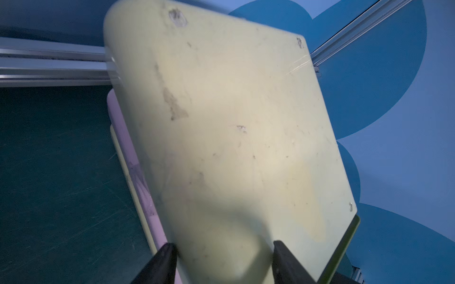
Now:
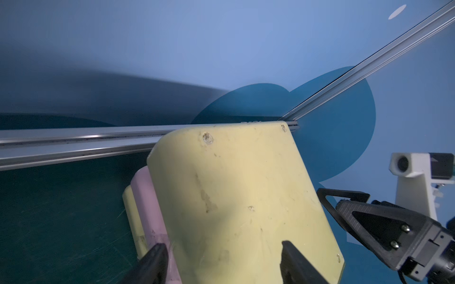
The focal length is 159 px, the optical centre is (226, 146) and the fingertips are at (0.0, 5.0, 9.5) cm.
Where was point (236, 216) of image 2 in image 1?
[217, 133]
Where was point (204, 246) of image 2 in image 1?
[169, 165]
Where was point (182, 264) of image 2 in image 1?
[153, 193]
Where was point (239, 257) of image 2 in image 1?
[219, 183]
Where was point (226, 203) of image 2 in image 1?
[202, 113]
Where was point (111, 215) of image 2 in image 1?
[101, 157]
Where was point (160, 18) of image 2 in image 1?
out of view
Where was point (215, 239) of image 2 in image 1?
[184, 156]
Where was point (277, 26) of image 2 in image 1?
out of view
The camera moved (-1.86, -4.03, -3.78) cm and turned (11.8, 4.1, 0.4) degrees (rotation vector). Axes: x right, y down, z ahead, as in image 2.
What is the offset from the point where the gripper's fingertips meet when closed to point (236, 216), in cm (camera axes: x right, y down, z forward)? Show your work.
Match in image 1: (217, 133)
Lens distortion: small, but non-square pixels can throw off triangulation
Depth by eye ≈ 12.6 cm
Right of the camera ≈ 0.8 cm
Down from the camera ≈ 5.2 cm
Offset = (right, down, depth) - fingertips = (0.8, 5.2, 12.6) - (0.0, 5.0, 9.5) = (0.8, 0.2, 3.1) cm
Would the fingertips close on that exact spot? no
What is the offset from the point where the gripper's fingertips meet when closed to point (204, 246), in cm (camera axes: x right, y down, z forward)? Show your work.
Match in image 1: (169, 165)
Lens distortion: small
With the camera's turn undone = (169, 165) rotated by (-11.8, -4.1, -0.4) degrees = (153, 201)
Parallax in x = 153 - 204 = -51 px
Pixels from centre = 153 - 226 = -73 px
Depth = (focal length * move right - pixels from centre * move ahead) / parallax = (159 * (-1.86) - (-73) * (-3.78)) / (-51) = (-295.74 - 275.94) / (-51) = -571.68 / (-51) = 11.2 cm
Right of the camera ≈ -1.5 cm
Down from the camera ≈ 6.6 cm
Offset = (right, down, depth) - fingertips = (-1.5, 6.6, 11.2) - (0.0, 5.0, 9.5) = (-1.5, 1.6, 1.7) cm
Would the fingertips close on that exact spot? no
